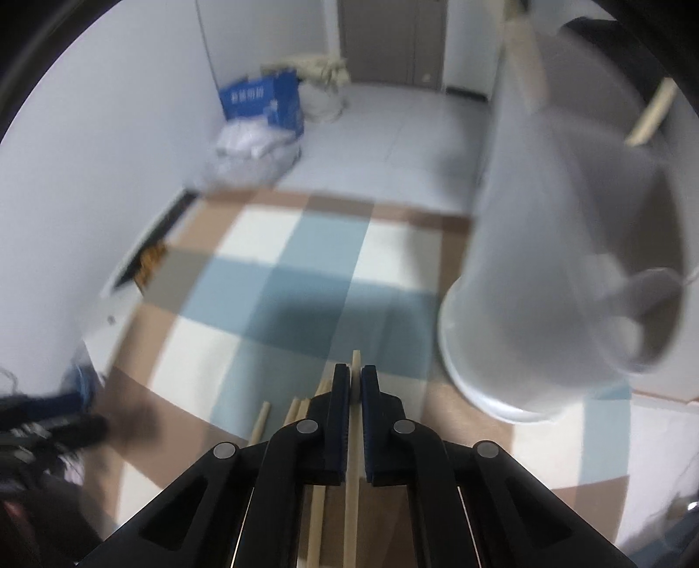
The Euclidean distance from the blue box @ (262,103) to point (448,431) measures 124cm.
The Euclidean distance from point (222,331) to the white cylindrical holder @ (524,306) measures 18cm.
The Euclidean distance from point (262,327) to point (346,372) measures 9cm.
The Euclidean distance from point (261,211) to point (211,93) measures 109cm.
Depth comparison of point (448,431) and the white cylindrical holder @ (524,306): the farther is point (448,431).
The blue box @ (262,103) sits 85cm from the camera.
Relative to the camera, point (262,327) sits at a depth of 17cm.
